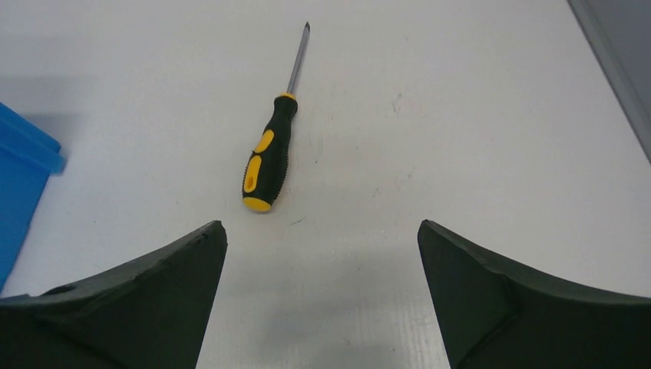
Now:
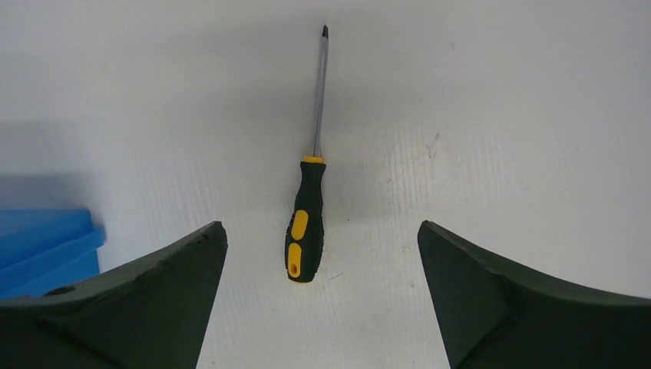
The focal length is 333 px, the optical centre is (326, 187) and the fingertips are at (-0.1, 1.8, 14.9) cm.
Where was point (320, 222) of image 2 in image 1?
[285, 149]
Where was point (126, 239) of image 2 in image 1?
[83, 171]
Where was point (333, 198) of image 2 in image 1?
[302, 140]
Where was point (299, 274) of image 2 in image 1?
[254, 187]
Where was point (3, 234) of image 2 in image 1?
out of view
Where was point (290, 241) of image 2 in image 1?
[252, 156]
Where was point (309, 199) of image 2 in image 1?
[278, 123]
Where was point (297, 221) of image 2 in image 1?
[263, 139]
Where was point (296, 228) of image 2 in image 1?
[261, 144]
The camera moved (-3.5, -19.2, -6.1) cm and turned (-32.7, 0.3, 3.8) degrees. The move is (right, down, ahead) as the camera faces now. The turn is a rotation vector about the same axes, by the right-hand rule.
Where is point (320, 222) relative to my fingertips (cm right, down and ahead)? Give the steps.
Same point in image 1: (285, 149)
Lens distortion: small
With the camera's turn undone = (285, 149) rotated by (32.7, -0.3, -3.8) degrees = (261, -80)
Parallax in y = -80 - 222 = -302 px
Pixels from centre = -80 - 187 = -267 px
Depth = (focal length * move down - pixels from centre * move ahead) / parallax = (333 * (-19.2) - (-267) * (-6.1)) / (-302) = (-6393.6 - 1628.7) / (-302) = -8022.3 / (-302) = 26.6 cm
Right of the camera = (x - centre x) * depth / focal length = (320 - 326) * 26.6 / 333 = -0.5 cm
Down from the camera = (y - centre y) * depth / focal length = (222 - 187) * 26.6 / 333 = 2.8 cm
From the fingertips = (right, down, depth) - fingertips = (-0.5, 2.8, 26.6) - (-0.1, 1.8, 14.9) = (-0.4, 1.0, 11.7) cm
Would closing now pinch that exact spot? no
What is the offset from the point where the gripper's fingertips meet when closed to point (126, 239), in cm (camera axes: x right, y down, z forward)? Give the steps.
Same point in image 1: (83, 171)
Lens distortion: small
With the camera's turn undone = (83, 171) rotated by (32.7, -0.3, -3.8) degrees = (22, -28)
Parallax in y = -28 - 239 = -267 px
Pixels from centre = -28 - 187 = -215 px
Depth = (focal length * move down - pixels from centre * move ahead) / parallax = (333 * (-19.2) - (-215) * (-6.1)) / (-267) = (-6393.6 - 1311.5) / (-267) = -7705.1 / (-267) = 28.9 cm
Right of the camera ~ -17.6 cm
Down from the camera ~ 4.5 cm
From the fingertips = (right, down, depth) - fingertips = (-17.6, 4.5, 28.9) - (-0.1, 1.8, 14.9) = (-17.5, 2.7, 14.0) cm
Would closing now pinch that exact spot? no
